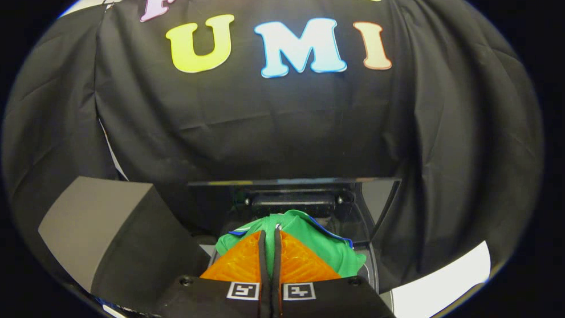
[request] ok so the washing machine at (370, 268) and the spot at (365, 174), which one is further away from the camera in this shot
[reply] The spot at (365, 174) is further away.
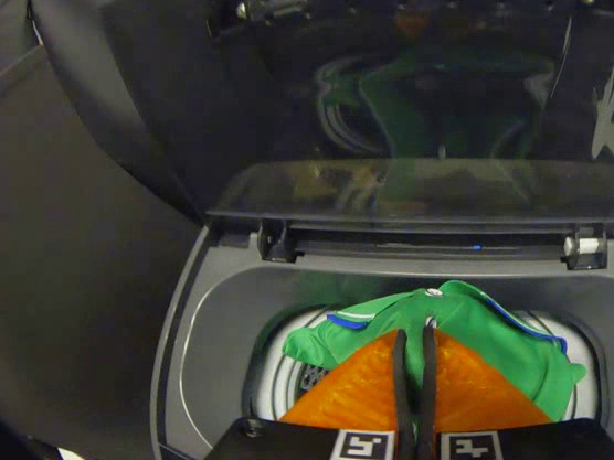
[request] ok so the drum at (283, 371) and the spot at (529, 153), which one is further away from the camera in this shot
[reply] The drum at (283, 371) is further away.
